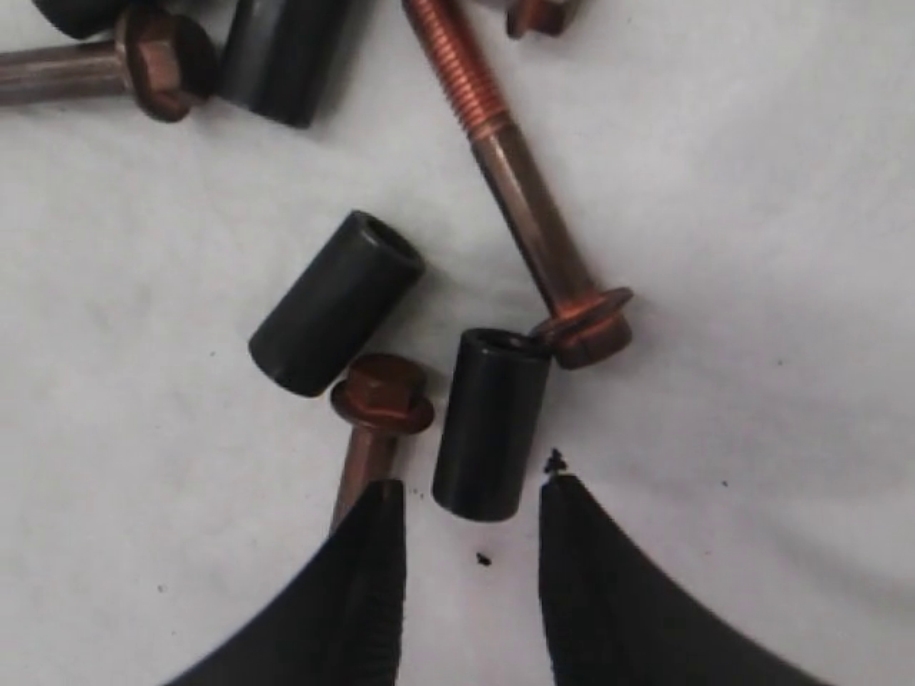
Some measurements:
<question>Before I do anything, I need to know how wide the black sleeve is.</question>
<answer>17mm</answer>
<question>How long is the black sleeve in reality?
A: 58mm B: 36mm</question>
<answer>B</answer>
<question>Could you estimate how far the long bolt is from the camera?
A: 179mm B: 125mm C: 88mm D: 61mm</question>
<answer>B</answer>
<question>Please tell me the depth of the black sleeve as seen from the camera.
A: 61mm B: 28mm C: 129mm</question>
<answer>C</answer>
